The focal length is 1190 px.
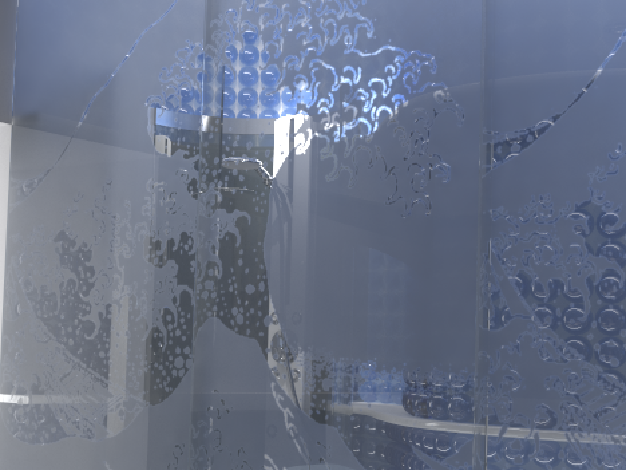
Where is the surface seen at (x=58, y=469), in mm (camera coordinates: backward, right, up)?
(-4407, -964, -889)

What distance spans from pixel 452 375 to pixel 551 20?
1.04 m

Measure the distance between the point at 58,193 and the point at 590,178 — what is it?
2125mm

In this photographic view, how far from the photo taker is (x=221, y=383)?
3.98m

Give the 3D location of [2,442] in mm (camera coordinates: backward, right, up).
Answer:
(-4595, -1232, -824)

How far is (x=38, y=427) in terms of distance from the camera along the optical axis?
4.49 m

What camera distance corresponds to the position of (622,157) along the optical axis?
327 cm

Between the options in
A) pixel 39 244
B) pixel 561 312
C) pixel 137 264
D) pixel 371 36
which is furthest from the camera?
pixel 39 244

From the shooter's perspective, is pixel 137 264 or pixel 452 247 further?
pixel 137 264

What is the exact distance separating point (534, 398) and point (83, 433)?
179 cm

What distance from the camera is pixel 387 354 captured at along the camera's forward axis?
3637 millimetres

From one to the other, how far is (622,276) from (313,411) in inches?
41.8

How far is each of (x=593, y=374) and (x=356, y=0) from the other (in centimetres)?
139

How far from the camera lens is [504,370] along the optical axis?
134 inches

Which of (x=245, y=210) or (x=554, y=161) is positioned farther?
(x=245, y=210)

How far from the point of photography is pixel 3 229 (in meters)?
4.74

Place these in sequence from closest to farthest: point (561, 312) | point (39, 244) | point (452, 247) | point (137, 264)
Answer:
point (561, 312), point (452, 247), point (137, 264), point (39, 244)

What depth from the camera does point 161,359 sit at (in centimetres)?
417

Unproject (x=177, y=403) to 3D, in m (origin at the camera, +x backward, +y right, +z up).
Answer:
(-4.11, -0.47, -0.59)

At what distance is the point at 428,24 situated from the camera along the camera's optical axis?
145 inches

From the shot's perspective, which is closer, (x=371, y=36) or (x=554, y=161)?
(x=554, y=161)

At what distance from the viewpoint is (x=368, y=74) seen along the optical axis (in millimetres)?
3775

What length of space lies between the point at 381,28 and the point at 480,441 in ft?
4.26
